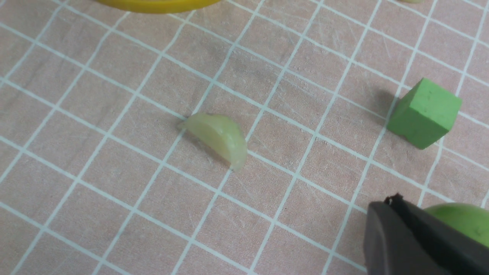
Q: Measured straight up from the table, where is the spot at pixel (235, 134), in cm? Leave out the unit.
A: 2
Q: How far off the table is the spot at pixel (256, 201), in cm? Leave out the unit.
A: 0
